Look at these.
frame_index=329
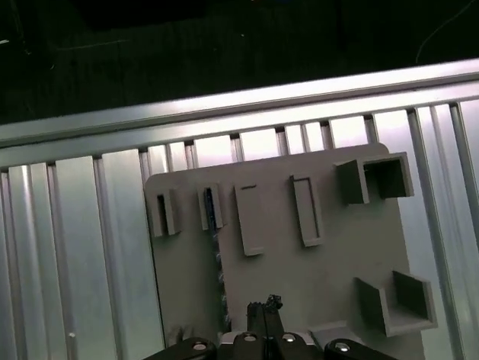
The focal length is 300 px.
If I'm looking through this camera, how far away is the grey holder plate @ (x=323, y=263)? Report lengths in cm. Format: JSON {"value_cm": 24.9}
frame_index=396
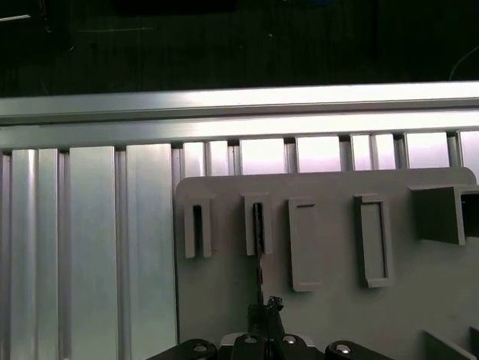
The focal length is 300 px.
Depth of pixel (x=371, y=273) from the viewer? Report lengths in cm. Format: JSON {"value_cm": 19.3}
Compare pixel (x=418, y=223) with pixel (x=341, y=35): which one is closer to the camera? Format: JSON {"value": "pixel (x=418, y=223)"}
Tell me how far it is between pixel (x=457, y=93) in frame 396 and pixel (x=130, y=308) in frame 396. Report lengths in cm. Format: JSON {"value_cm": 27.9}
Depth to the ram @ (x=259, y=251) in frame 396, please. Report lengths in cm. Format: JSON {"value_cm": 17.9}
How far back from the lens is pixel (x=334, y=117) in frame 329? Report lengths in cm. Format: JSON {"value_cm": 26.6}
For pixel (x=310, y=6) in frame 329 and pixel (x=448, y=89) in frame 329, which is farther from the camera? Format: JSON {"value": "pixel (x=310, y=6) in frame 329"}
